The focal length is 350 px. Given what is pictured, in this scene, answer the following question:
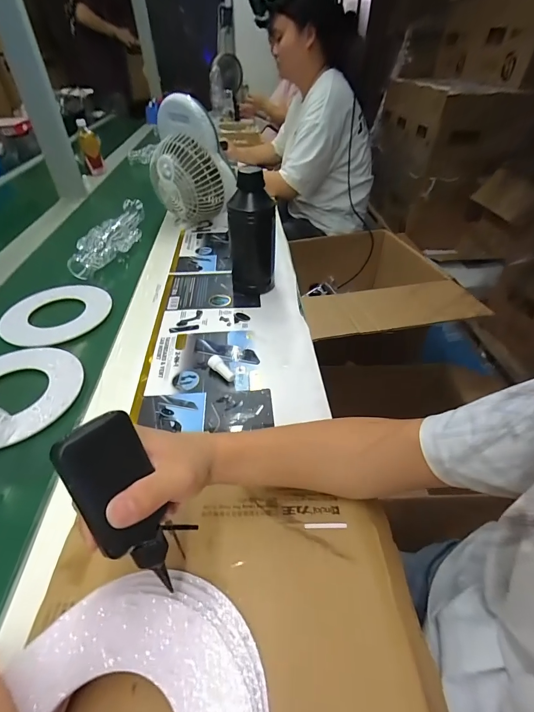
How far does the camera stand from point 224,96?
206.7cm

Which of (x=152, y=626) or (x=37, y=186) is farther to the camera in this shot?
(x=37, y=186)

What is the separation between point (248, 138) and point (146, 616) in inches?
69.26

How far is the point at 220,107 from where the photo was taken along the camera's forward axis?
2249 mm

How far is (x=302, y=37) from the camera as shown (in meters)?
1.018

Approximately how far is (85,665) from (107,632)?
0.069ft

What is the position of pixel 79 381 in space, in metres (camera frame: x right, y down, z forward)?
(-0.283, 0.039, 0.520)

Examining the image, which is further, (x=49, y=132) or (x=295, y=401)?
(x=49, y=132)

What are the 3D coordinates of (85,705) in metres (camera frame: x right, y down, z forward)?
(-0.140, 0.269, 0.264)

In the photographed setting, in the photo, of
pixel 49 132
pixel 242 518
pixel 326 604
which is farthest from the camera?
pixel 49 132

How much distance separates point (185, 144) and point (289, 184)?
1.329ft

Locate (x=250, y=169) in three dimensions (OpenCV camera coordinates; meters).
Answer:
(-0.064, -0.709, 1.321)

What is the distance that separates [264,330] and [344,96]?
2.904ft

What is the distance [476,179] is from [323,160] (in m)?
1.216

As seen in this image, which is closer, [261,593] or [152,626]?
[152,626]

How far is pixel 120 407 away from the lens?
0.531 meters

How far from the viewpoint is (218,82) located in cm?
205.5

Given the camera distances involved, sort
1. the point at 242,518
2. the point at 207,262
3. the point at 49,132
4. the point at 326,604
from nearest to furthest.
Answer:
the point at 326,604 < the point at 242,518 < the point at 207,262 < the point at 49,132

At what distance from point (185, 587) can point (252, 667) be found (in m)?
0.078

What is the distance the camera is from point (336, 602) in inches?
12.55

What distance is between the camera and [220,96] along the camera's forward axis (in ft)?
6.827

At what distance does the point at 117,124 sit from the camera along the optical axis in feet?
5.864

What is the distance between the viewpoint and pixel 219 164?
81.7 centimetres
